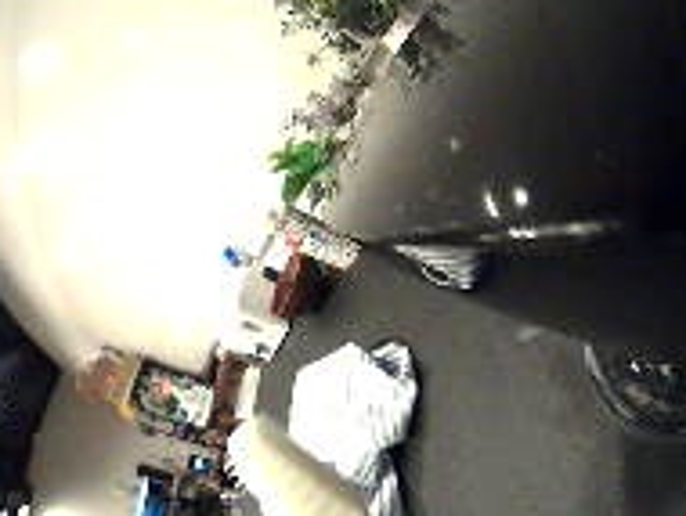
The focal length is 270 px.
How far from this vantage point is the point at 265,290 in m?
0.89

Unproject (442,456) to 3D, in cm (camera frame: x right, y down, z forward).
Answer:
(9.5, 19.2, 22.3)

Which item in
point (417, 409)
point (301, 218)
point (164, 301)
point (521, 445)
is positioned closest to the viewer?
point (521, 445)

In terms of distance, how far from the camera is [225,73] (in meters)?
0.61

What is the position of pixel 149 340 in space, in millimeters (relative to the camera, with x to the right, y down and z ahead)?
(-1403, 647, 1713)

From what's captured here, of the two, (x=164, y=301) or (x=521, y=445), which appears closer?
(x=521, y=445)

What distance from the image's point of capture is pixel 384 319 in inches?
16.09

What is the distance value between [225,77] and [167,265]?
887 millimetres

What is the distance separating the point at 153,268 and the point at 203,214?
514 mm

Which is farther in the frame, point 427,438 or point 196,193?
point 196,193

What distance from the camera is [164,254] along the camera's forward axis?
1.08m

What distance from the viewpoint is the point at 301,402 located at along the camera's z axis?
35.5 centimetres

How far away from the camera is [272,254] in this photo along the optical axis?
41.41 inches

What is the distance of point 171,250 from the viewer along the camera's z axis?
106.1 cm

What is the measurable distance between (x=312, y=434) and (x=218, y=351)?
66.43 inches

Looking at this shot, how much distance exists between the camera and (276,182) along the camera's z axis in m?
0.82

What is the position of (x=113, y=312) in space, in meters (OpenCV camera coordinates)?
(-1.531, 0.409, 1.483)

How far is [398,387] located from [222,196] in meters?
0.82

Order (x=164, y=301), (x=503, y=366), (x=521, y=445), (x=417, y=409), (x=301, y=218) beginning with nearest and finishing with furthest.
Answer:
(x=521, y=445)
(x=503, y=366)
(x=417, y=409)
(x=301, y=218)
(x=164, y=301)

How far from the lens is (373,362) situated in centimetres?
31.7

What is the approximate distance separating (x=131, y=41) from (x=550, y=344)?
1.10 m

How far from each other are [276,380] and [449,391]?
2.034 feet
